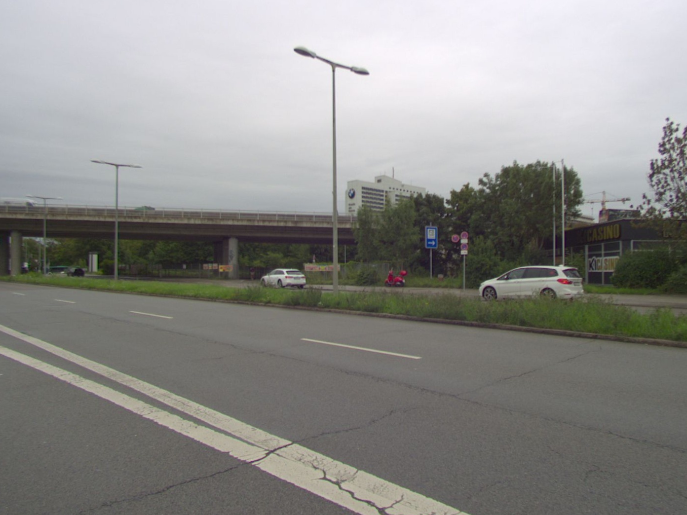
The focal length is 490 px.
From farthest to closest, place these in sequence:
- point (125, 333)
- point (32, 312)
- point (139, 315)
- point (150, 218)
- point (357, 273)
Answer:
point (150, 218)
point (357, 273)
point (32, 312)
point (139, 315)
point (125, 333)

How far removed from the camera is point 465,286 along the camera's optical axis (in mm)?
31960

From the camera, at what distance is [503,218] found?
38.7m

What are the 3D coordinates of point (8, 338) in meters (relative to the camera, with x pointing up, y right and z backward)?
(-1.64, -6.98, -10.50)

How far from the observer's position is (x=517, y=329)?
405 inches

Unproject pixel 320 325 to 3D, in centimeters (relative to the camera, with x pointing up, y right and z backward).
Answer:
(-163, -57, -1210)

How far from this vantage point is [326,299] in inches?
615

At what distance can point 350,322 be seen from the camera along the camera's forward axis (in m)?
12.4

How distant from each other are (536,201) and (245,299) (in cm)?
2394

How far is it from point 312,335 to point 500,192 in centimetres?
3270

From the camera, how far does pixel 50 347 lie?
9189mm

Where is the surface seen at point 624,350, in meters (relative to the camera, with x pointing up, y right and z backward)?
(-1.54, 4.78, -8.24)

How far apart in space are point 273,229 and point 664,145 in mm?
47279

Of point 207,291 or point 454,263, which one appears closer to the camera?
point 207,291

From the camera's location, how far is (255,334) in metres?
10.7

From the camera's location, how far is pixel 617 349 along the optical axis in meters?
8.13

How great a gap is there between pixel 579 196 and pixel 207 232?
151 ft

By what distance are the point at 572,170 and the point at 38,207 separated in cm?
6043

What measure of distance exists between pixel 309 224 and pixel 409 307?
48767 mm

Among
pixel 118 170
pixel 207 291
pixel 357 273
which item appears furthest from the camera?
pixel 357 273

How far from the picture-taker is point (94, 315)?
49.3 ft

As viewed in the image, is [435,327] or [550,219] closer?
[435,327]
